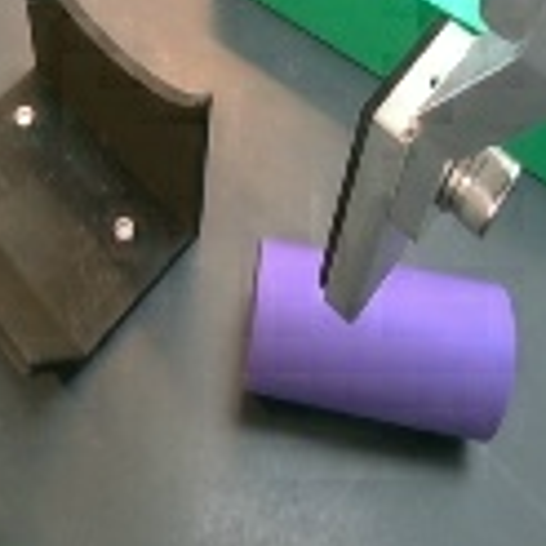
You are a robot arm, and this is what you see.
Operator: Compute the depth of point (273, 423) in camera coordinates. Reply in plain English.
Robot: In this image, the depth of point (273, 423) is roughly 0.308 metres.
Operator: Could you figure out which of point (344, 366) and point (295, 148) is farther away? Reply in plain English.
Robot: Comparing point (344, 366) with point (295, 148), the object at greater depth is point (295, 148).
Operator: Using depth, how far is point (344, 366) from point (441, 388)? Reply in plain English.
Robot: The straight-line distance between point (344, 366) and point (441, 388) is 0.038 metres.
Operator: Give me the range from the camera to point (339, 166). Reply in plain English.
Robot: From where the picture was taken, point (339, 166) is about 0.373 metres away.
